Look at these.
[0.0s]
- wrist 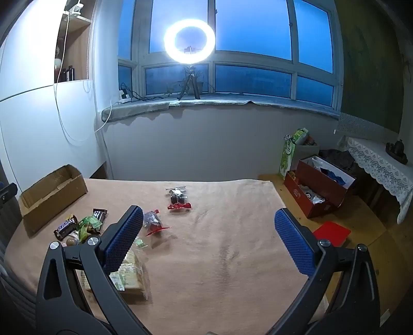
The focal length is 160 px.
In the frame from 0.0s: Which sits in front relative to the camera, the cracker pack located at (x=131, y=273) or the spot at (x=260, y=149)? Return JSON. {"value": "cracker pack located at (x=131, y=273)"}
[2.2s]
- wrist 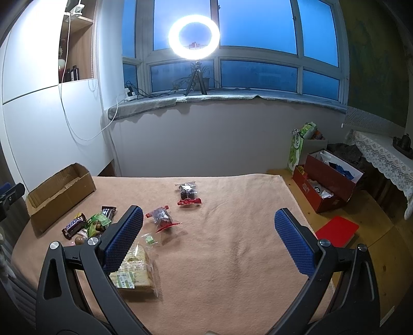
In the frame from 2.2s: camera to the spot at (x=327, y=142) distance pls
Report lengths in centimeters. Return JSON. {"value_cm": 74.2}
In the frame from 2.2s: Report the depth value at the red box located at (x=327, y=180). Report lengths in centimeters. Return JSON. {"value_cm": 58.7}
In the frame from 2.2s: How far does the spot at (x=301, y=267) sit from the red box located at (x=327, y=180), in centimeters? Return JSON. {"value_cm": 73.5}
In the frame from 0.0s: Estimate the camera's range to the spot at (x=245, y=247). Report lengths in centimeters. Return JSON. {"value_cm": 26.4}
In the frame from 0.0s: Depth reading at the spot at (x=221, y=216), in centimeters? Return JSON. {"value_cm": 34.3}
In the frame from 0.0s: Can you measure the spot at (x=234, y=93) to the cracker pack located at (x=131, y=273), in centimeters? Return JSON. {"value_cm": 152.1}
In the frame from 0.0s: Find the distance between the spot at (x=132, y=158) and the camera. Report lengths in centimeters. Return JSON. {"value_cm": 87.4}
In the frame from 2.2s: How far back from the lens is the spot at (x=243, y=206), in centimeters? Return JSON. {"value_cm": 34.9}
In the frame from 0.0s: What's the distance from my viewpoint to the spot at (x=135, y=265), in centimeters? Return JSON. {"value_cm": 19.0}
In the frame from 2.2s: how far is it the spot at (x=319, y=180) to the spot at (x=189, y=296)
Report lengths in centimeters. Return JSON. {"value_cm": 74.8}
